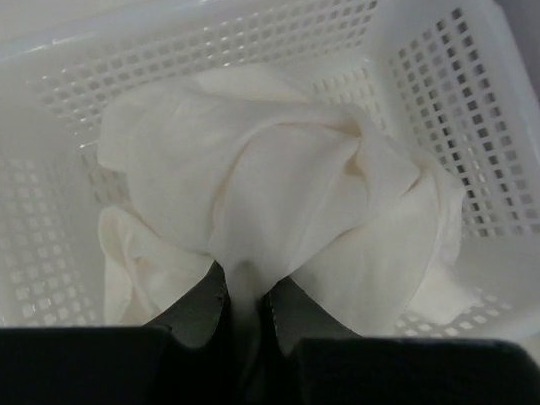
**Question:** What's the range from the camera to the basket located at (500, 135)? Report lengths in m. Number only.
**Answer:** 0.269

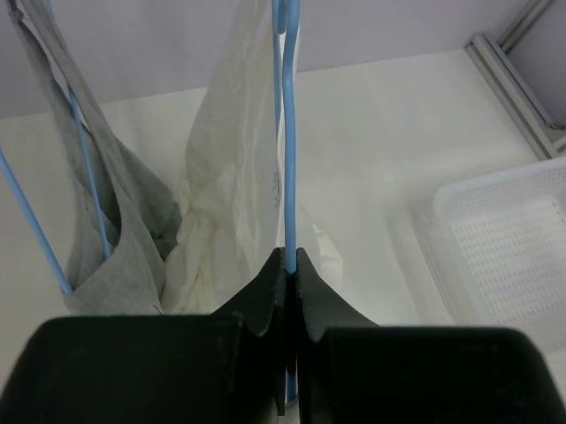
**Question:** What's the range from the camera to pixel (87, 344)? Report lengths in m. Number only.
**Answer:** 0.033

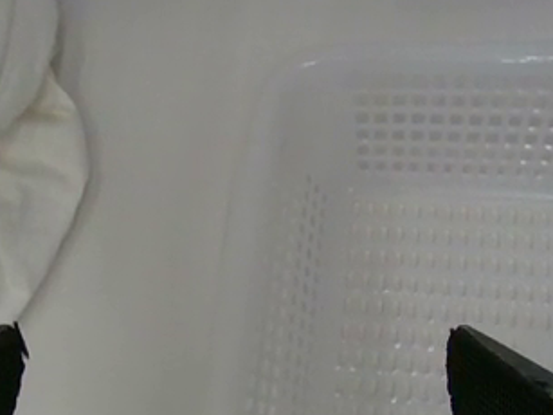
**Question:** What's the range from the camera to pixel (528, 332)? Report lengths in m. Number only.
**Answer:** 0.408

